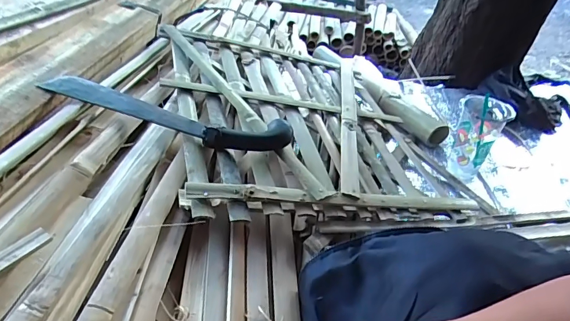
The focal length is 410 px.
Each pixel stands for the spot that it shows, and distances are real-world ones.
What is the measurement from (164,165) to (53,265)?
20.8 centimetres

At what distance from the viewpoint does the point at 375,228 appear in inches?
24.07

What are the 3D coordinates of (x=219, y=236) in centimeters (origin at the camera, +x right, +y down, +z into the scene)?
(-8.5, 9.8, 52.5)

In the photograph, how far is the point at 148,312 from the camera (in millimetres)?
417

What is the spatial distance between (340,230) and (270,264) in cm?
12.0

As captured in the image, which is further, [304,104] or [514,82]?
[514,82]

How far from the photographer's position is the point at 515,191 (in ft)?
2.66

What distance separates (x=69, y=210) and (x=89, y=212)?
0.069 ft

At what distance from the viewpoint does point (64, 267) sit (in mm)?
404

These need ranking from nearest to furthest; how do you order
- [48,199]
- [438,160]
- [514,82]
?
[48,199] < [438,160] < [514,82]

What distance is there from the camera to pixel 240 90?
0.73 m

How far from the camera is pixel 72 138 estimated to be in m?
0.57

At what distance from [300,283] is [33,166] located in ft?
1.19

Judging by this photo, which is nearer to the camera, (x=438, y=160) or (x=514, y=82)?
(x=438, y=160)

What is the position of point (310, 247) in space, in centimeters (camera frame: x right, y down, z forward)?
(3.5, 11.9, 55.7)

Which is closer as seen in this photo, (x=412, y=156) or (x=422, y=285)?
(x=422, y=285)

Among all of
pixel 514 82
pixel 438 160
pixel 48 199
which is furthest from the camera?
pixel 514 82

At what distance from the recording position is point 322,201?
587mm

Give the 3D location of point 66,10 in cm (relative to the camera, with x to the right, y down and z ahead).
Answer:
(-49.1, -33.6, 91.5)

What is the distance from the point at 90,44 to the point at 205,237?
43.3 centimetres

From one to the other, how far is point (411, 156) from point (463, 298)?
504 millimetres

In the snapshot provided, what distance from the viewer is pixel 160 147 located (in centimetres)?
57.7

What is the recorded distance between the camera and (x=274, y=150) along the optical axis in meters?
0.62
